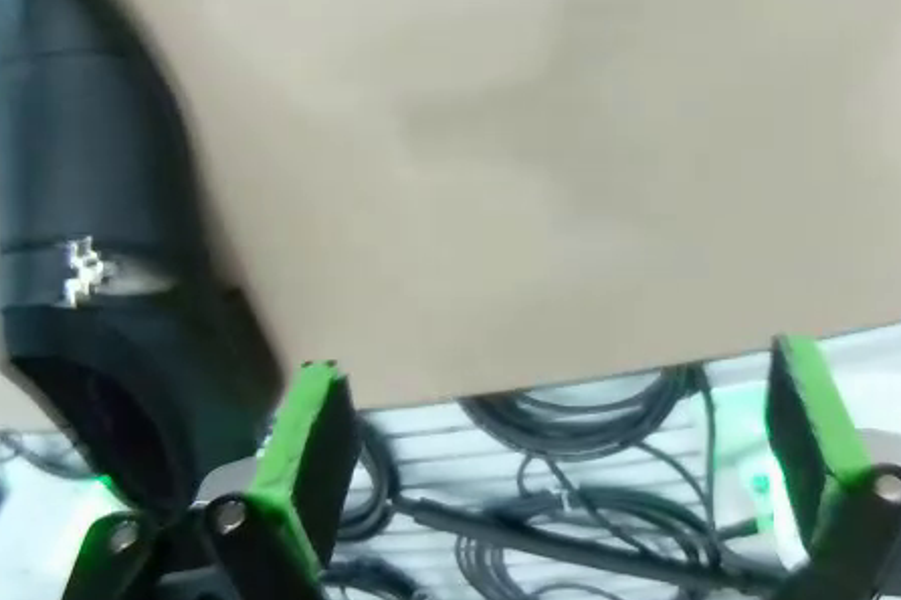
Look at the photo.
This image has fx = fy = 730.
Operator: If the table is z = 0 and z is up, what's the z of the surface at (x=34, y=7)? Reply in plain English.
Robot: Its height is 3.5 cm.
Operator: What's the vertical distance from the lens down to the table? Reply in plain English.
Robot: The camera is at 24.9 cm.
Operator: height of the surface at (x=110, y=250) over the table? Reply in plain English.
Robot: It's 6.0 cm up.
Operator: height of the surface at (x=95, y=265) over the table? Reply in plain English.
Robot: It's 6.7 cm up.
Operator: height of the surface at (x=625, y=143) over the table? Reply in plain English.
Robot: It's 0.0 cm up.
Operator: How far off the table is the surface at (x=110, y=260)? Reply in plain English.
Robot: It's 6.2 cm up.
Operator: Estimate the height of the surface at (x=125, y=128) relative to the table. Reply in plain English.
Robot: Its height is 3.0 cm.
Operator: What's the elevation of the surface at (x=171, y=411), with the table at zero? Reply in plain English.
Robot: Its height is 7.3 cm.
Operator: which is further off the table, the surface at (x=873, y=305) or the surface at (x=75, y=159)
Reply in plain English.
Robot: The surface at (x=75, y=159) is higher.
